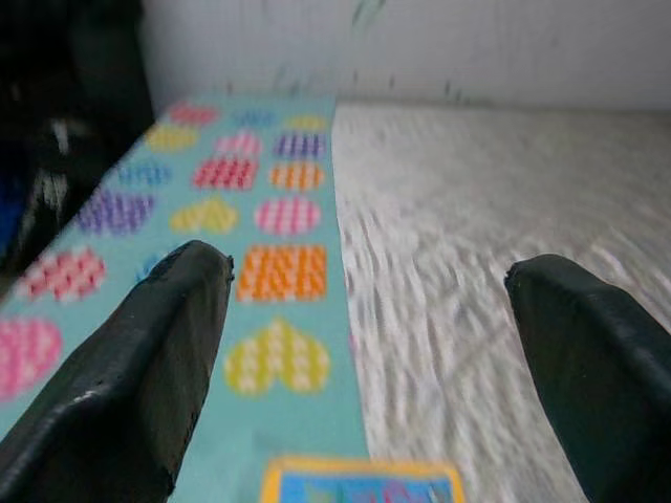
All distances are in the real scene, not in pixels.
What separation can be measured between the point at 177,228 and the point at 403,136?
66.9cm

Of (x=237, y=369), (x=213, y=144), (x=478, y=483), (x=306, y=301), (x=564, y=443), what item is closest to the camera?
(x=564, y=443)

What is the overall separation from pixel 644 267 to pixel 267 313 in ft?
2.06

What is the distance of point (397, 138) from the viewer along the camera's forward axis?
115.1 cm

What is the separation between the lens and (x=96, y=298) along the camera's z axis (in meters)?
0.60

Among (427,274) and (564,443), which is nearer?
(564,443)

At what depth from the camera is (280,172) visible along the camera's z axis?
95.1 cm

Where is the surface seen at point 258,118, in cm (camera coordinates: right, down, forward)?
(-22.3, -35.6, 120.2)

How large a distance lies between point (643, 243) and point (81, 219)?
1.02 meters

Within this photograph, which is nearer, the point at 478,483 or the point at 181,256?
the point at 181,256

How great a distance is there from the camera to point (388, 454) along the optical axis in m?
0.43

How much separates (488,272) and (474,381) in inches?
8.90

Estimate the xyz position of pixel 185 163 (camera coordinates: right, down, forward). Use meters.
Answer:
(-0.342, -0.183, 0.956)

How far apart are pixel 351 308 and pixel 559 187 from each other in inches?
24.62

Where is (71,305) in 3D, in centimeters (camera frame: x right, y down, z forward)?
(-36.8, 8.3, 59.0)

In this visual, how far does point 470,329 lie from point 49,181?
3.553 feet

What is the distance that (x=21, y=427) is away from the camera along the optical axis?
0.05 m

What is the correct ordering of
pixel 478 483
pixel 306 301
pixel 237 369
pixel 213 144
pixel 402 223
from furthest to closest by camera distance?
pixel 213 144
pixel 402 223
pixel 306 301
pixel 237 369
pixel 478 483

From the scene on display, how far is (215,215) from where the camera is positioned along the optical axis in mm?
796

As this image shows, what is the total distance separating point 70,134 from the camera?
109.0 centimetres

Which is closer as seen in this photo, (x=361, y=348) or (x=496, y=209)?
(x=361, y=348)

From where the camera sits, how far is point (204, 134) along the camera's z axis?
1089mm

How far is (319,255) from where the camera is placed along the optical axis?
0.71m
